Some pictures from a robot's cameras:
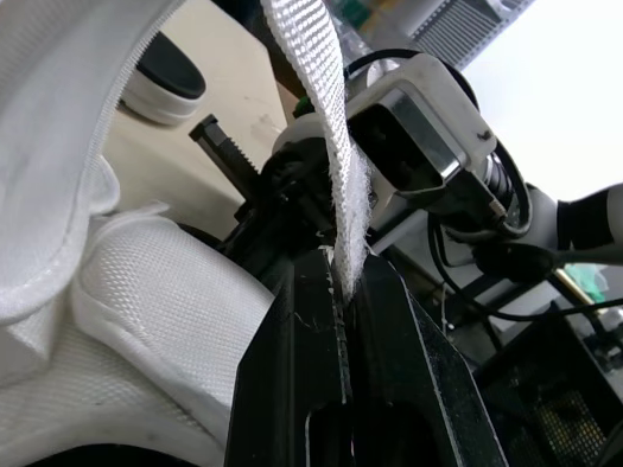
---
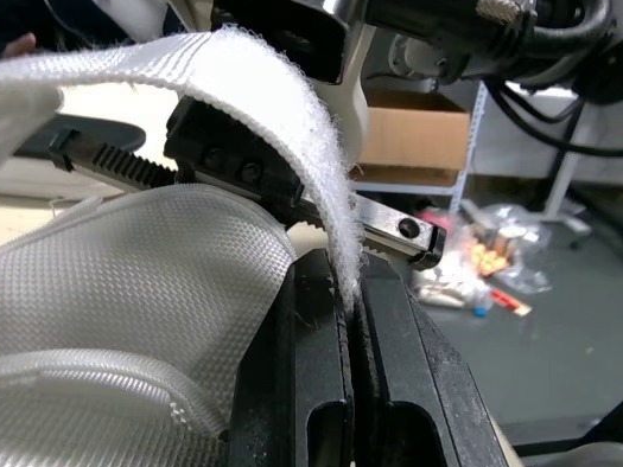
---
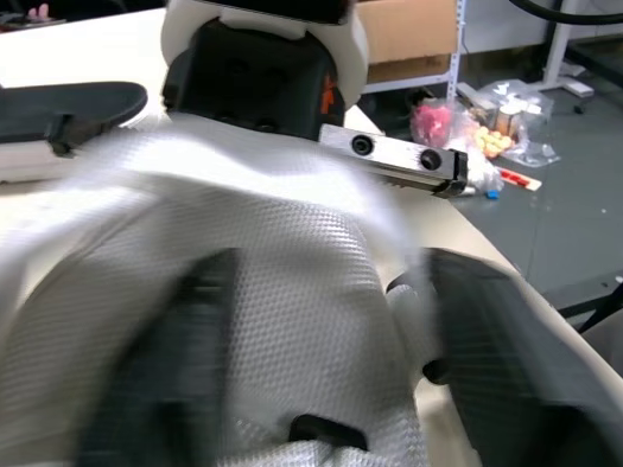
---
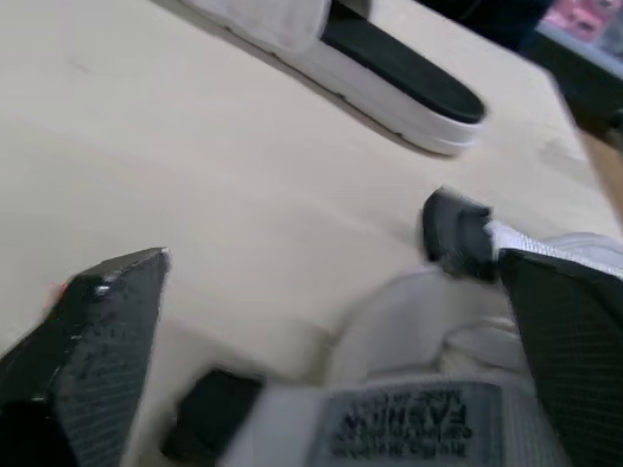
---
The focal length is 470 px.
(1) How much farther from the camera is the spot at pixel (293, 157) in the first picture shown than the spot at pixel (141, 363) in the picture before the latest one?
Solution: 13.8 cm
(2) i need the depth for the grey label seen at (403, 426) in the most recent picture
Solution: About 7.8 cm
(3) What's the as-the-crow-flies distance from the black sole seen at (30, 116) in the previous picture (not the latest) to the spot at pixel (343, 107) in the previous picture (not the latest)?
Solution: About 20.5 cm
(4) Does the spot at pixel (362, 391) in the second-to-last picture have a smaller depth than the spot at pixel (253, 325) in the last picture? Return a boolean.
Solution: True
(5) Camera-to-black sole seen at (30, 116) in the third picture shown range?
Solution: About 25.5 cm
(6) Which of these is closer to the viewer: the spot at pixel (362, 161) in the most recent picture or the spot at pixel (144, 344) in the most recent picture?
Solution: The spot at pixel (144, 344) in the most recent picture
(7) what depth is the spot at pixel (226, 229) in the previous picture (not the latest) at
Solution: About 10.0 cm
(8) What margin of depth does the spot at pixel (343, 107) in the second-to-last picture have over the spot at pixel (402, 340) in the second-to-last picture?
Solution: About 4.2 cm
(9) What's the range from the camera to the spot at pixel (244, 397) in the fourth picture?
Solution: About 10.3 cm
